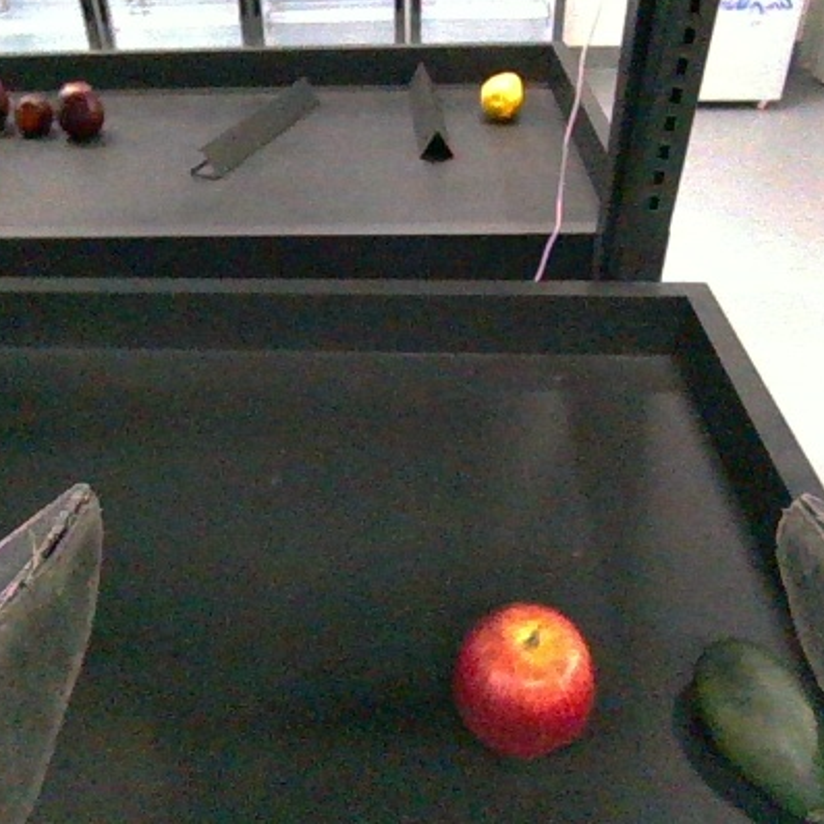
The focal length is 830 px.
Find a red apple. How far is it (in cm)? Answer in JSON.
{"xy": [522, 679], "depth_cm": 46.0}
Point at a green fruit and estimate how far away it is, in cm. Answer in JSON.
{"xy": [764, 727], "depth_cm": 45.0}
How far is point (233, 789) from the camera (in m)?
0.468
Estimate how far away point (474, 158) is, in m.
1.225
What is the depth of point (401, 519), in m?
0.643
